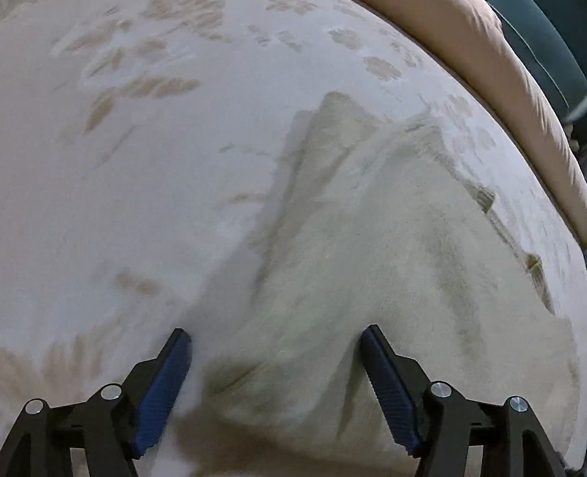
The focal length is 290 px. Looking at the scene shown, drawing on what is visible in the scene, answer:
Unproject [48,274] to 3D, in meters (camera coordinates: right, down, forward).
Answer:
(-0.102, 0.013, 0.089)

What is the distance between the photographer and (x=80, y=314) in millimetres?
90

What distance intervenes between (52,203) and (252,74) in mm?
163

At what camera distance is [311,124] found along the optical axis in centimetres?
18.7

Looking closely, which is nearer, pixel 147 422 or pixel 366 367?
pixel 147 422

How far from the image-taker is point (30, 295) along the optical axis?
0.081m

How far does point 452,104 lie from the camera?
37.4cm

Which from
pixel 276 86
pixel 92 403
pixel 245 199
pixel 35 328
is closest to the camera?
pixel 92 403

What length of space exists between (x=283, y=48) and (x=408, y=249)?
20.6cm

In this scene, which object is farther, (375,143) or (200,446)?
(375,143)

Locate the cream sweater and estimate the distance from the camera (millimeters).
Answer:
(361, 244), 159 millimeters

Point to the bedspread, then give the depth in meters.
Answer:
(88,206), 0.108 meters

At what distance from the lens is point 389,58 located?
0.328m

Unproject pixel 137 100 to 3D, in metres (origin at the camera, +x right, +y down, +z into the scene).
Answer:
(-0.091, -0.084, 0.141)

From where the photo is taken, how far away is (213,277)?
118mm

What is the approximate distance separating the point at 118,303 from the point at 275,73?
19.7cm

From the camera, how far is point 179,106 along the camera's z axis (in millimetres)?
152

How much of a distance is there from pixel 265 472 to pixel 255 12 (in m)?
0.381

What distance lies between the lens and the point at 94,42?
14.2 centimetres
